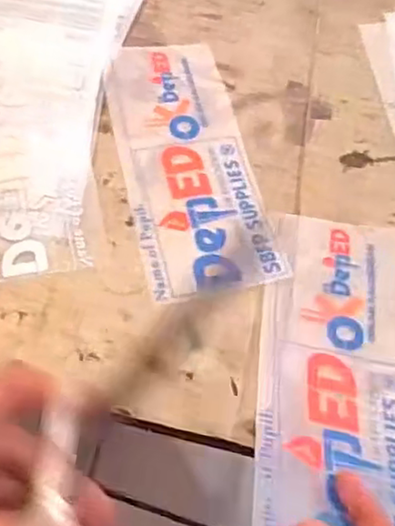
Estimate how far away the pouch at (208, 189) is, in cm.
50.7
